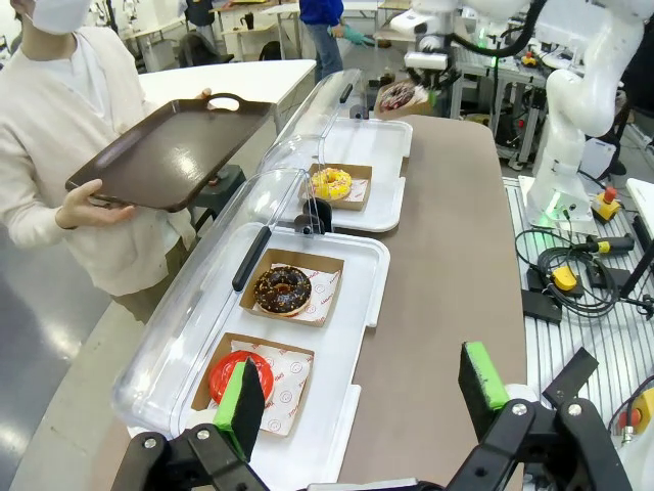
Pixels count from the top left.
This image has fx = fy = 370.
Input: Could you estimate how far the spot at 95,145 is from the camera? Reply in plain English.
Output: Approximately 0.55 meters.
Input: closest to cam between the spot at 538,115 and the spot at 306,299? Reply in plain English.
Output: Pretty sure it's the spot at 306,299.
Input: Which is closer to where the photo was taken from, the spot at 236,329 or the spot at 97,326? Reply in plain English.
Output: The spot at 236,329 is in front.
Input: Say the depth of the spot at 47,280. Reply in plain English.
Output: 1.85 meters.
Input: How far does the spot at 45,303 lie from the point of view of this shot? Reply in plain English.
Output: Close to 1.73 meters.
